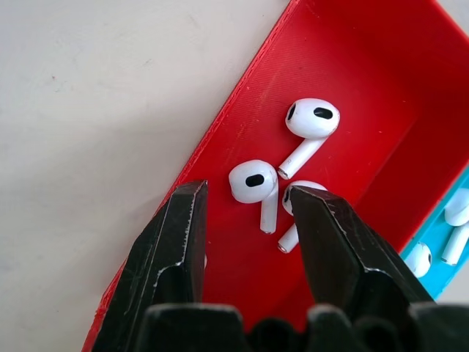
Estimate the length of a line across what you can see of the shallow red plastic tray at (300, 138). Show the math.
Actual size ≈ 8.3 cm
Endpoints: (231, 94), (424, 219)
Apparent size = sqrt((424 - 231)^2 + (219 - 94)^2) = 230 px
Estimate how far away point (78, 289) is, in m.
0.115
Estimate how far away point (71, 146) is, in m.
0.104
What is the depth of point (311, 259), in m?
0.089
